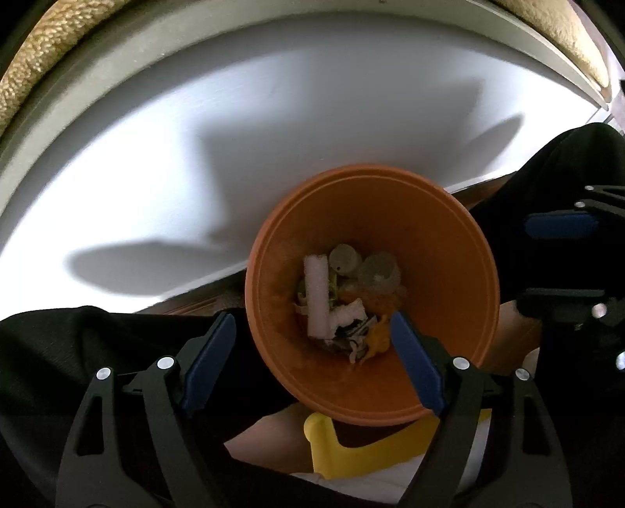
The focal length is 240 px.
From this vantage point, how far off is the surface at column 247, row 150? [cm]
14.9
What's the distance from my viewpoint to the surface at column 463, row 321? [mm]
227
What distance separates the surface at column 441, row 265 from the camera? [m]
0.273
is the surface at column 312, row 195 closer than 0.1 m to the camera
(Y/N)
N.
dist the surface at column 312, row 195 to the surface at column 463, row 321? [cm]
21.4
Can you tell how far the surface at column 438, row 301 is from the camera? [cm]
29.1
